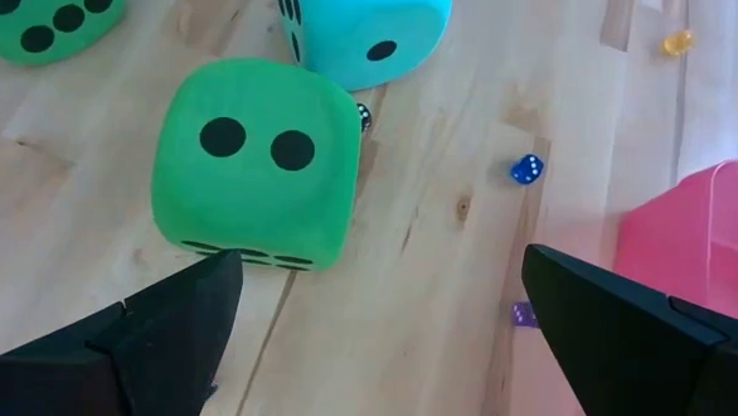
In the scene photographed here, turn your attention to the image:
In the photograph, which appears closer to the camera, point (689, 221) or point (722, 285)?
point (689, 221)

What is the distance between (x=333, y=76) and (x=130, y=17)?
0.135 m

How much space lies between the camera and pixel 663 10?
32.8 cm

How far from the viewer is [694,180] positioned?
221 mm

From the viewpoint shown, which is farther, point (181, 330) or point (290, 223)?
point (290, 223)

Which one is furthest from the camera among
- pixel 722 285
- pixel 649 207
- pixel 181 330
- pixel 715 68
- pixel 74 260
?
pixel 715 68

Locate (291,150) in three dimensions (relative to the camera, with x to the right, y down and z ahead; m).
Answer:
(-0.030, -0.022, 0.159)

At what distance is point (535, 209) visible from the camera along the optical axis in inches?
10.26

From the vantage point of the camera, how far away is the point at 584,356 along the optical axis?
0.284 feet

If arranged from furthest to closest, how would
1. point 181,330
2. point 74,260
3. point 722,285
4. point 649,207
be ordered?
1. point 722,285
2. point 649,207
3. point 74,260
4. point 181,330

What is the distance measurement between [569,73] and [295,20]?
0.199 meters

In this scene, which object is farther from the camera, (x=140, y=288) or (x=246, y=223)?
(x=140, y=288)

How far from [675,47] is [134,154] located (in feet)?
1.260

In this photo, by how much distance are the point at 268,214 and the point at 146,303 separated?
80mm

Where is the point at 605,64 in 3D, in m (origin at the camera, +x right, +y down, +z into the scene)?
(0.172, -0.105, 0.303)

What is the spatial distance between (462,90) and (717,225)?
17.9 centimetres

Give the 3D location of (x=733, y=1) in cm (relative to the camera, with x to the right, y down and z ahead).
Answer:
(30.1, -17.0, 34.6)

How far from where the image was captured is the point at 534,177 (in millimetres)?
253

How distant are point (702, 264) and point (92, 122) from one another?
1.048 feet

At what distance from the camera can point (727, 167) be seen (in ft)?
0.712

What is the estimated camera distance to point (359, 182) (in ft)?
0.800

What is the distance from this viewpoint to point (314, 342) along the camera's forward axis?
0.216 metres

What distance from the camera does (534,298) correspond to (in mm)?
106
